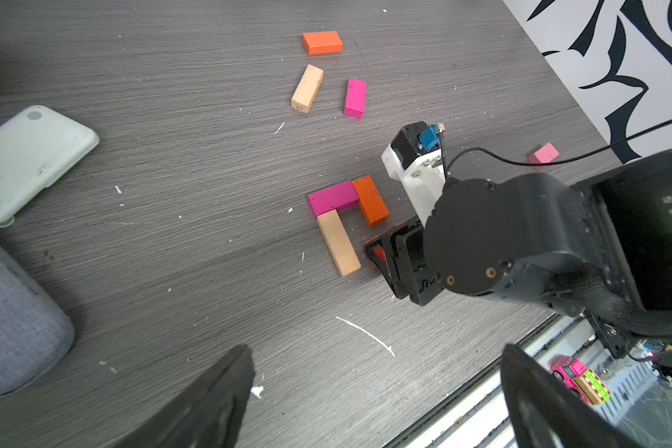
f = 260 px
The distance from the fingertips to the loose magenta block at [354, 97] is thirty-seven centimetres.
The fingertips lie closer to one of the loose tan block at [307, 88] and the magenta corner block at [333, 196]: the magenta corner block.
